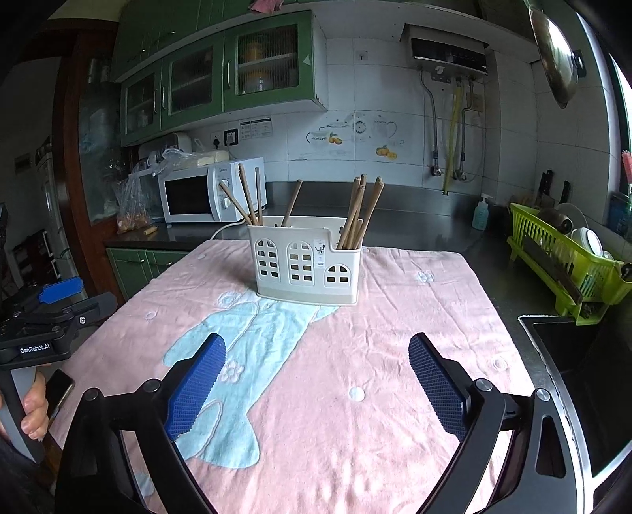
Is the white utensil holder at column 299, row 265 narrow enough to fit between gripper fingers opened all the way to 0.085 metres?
no
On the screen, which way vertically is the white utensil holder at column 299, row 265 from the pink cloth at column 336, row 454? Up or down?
up
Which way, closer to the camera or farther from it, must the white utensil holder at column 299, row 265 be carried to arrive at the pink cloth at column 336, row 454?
closer
